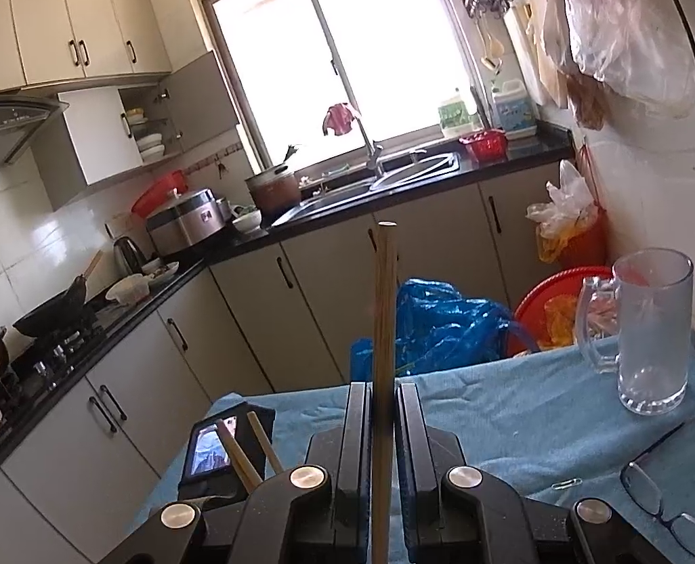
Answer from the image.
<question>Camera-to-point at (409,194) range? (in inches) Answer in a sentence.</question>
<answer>The point at (409,194) sits 52.5 in from the camera.</answer>
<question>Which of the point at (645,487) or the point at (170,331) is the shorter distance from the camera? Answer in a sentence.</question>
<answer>Of the point at (645,487) and the point at (170,331), the shallower in depth is the point at (645,487).</answer>
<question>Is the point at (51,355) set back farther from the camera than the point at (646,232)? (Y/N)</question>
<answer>Y</answer>
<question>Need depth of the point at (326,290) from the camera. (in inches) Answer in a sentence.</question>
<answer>In this image, the depth of the point at (326,290) is roughly 61.1 in.</answer>
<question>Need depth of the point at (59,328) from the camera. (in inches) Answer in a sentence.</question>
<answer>The range from the camera to the point at (59,328) is 45.4 in.</answer>
